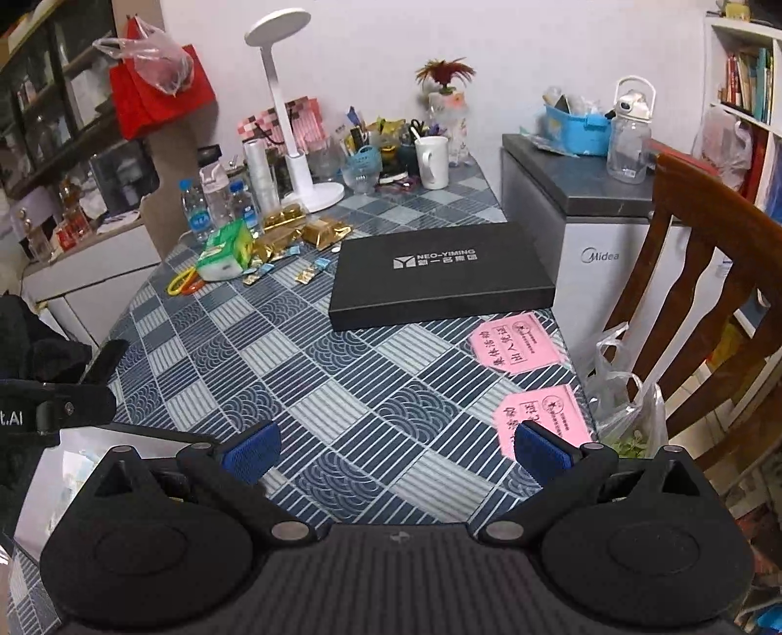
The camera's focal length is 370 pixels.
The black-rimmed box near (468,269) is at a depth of 21.5 in.
